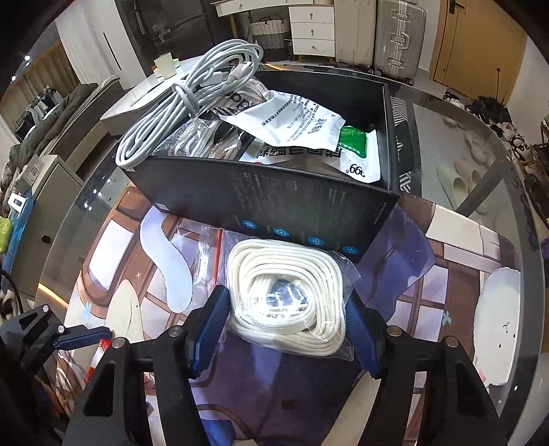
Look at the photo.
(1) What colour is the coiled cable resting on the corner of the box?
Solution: Light grey or white
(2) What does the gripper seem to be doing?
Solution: Picking up or placing a clear plastic packet
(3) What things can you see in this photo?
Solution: A black box holding wrappers and a coiled cable, a clear packet of noodle-like coils, a patterned table, dark gripper fingers, and a suitcase and drawers in the background.
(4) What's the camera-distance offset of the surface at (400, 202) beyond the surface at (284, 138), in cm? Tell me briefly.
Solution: The surface at (400, 202) sits deeper in the scene than the surface at (284, 138), by 4.5 centimeters.
